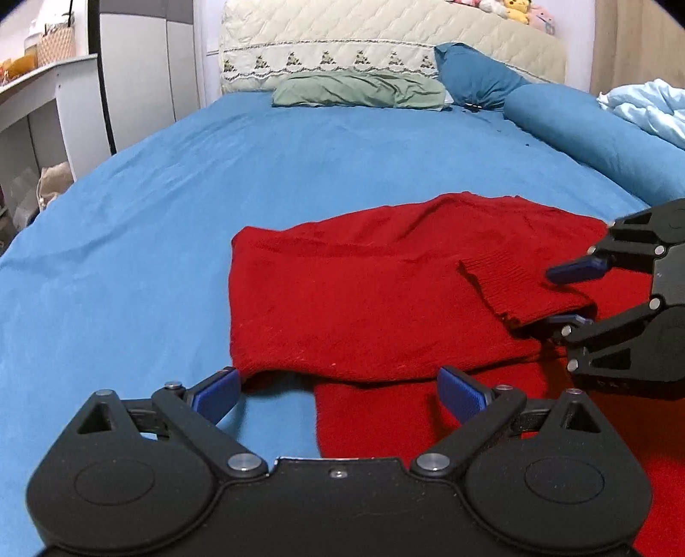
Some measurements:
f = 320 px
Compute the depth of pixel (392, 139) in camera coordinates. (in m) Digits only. 0.571
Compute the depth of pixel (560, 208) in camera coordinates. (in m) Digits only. 0.367
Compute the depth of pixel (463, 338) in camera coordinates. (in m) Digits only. 0.176
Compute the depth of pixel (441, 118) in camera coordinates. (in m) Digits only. 0.831
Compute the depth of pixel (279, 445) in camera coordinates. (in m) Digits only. 0.134
